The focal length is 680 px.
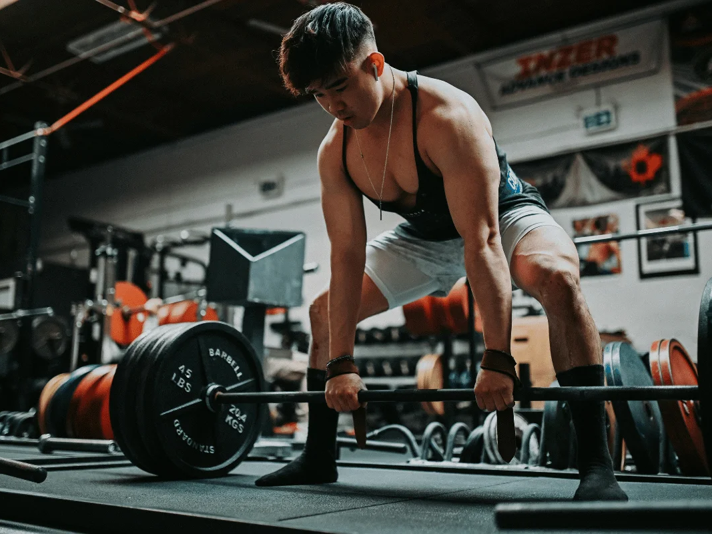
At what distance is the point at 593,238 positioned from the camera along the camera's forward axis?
2780 mm

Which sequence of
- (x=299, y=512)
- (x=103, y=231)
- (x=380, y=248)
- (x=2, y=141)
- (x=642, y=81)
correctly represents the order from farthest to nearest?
(x=2, y=141) > (x=103, y=231) > (x=642, y=81) > (x=380, y=248) > (x=299, y=512)

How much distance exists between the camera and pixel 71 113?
26.2ft

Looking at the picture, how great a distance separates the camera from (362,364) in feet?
22.6

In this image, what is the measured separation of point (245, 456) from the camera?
2.37 meters

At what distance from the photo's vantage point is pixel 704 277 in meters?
5.70

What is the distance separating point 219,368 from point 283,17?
528cm

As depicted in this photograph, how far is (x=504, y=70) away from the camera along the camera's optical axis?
7.15 metres

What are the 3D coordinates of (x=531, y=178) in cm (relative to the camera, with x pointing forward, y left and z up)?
(678, -176, 89)

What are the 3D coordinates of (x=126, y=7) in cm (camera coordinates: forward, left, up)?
(630, 214, 243)

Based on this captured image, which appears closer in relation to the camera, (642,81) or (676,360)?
(676,360)

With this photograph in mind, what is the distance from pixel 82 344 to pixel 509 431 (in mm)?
5956

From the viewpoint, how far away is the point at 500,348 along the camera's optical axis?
1519 millimetres

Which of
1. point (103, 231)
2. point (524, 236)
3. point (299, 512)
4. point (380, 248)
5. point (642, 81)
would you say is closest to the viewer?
point (299, 512)

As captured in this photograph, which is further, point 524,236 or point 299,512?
point 524,236

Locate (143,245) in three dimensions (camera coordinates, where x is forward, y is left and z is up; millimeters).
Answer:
(7654, 2414, 239)

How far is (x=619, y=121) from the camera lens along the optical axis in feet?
21.1

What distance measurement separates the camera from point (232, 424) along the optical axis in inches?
91.5

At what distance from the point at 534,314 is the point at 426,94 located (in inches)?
172

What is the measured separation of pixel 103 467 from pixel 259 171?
6759 millimetres

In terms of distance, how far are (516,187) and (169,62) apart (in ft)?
21.9

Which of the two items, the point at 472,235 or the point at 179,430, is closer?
the point at 472,235

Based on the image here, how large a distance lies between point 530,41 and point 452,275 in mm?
5620
